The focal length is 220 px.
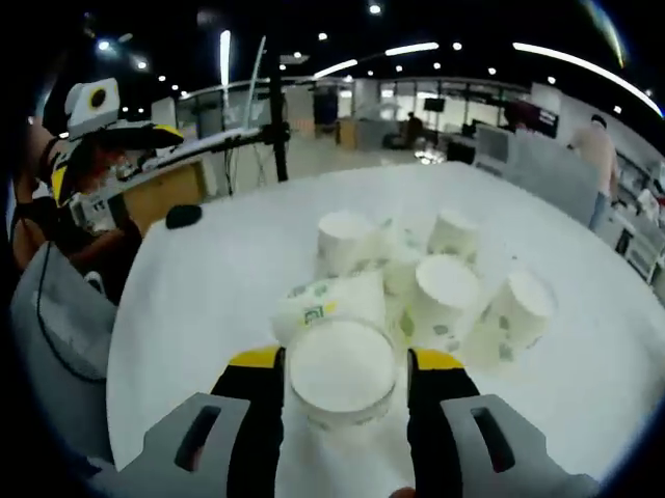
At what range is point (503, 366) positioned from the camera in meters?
0.132

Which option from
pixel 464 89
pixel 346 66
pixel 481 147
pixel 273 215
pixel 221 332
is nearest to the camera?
pixel 221 332

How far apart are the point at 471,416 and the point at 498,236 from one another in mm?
393

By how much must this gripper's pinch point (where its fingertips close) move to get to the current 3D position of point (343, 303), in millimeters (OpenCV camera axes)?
(-11, -22, 17)

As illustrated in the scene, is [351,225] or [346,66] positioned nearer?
[351,225]

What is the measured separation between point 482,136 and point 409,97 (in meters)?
3.944

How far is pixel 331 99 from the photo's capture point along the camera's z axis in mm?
4549

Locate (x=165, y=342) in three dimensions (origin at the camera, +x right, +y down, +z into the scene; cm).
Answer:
(-19.0, 9.6, 16.4)

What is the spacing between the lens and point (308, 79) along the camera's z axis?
427.2cm

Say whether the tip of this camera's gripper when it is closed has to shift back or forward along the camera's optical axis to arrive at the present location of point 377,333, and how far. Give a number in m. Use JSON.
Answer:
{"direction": "back", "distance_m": 0.030}

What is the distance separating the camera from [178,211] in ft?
1.236

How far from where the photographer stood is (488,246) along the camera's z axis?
0.310m

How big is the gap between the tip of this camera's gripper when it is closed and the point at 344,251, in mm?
77

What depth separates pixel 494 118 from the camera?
3.405m

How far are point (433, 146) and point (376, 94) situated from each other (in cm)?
199.7

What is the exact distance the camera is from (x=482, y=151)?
5.389 ft

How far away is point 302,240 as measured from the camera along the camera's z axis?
32.0 cm

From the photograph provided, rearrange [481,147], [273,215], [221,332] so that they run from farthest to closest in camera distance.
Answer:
[481,147] > [273,215] > [221,332]

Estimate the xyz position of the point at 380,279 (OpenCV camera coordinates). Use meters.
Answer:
(0.028, 0.019, 0.160)

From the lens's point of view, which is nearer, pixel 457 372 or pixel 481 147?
pixel 457 372

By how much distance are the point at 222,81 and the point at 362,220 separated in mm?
6376

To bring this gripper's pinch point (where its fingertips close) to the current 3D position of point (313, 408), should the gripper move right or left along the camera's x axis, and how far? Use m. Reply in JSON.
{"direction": "left", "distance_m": 0.023}

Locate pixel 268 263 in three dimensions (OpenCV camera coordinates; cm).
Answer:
(-9.8, 1.3, 27.8)

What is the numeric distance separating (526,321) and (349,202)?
37.2cm

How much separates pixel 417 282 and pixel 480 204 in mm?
453

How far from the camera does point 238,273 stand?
0.852 ft

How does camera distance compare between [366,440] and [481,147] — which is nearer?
[366,440]
